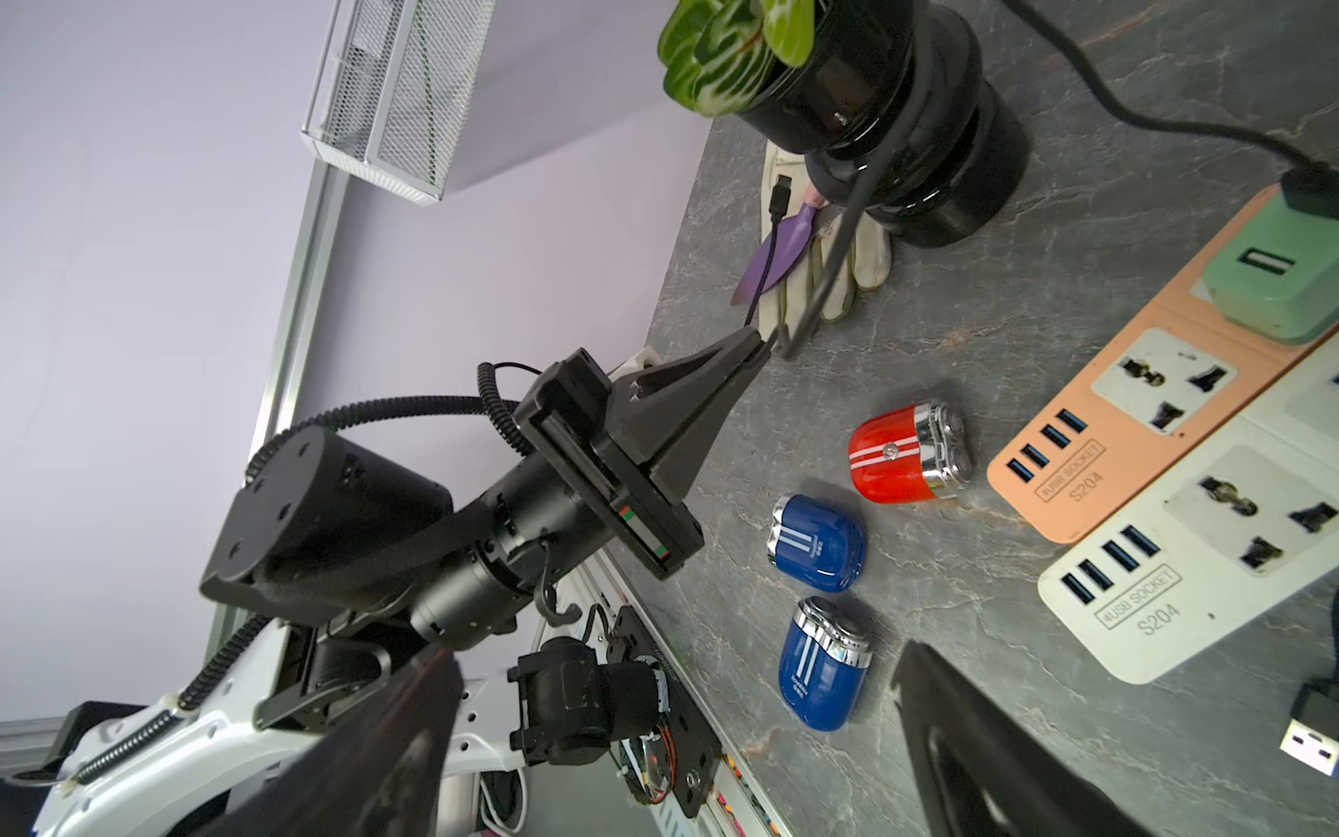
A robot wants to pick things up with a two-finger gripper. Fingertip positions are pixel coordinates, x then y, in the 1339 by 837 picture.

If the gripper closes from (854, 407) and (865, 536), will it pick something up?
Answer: No

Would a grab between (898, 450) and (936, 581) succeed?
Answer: No

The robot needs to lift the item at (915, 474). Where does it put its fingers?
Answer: [[906, 402], [927, 522]]

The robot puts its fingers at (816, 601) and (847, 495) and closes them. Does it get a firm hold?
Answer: No

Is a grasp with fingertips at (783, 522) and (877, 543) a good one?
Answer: Yes

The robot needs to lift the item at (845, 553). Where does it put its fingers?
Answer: [[805, 484], [865, 588]]

